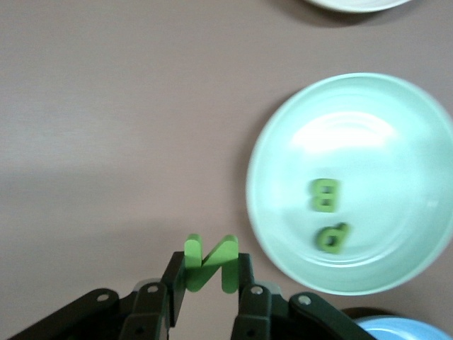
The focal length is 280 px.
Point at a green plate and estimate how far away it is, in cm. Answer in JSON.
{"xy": [350, 176], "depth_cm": 26.0}
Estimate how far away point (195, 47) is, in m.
0.245
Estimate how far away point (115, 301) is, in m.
0.112
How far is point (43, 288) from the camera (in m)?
0.256
